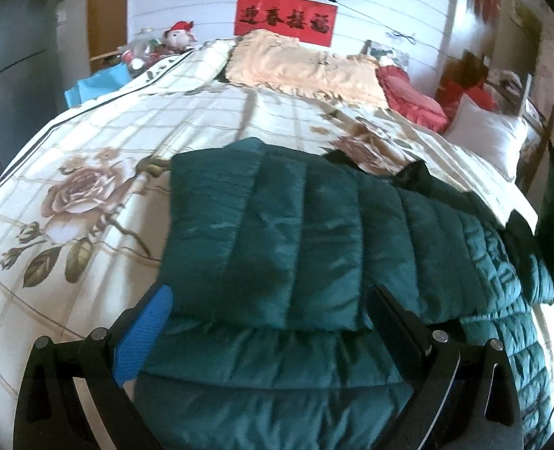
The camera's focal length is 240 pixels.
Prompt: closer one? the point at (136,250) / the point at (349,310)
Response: the point at (349,310)

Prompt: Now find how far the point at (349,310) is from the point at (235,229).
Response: That's roughly 4.0 inches.

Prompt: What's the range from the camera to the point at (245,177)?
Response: 8.2 inches or so.

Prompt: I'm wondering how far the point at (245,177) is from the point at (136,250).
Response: Around 5.0 inches, point to point.

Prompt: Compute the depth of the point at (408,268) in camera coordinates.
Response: 6.3 inches from the camera.

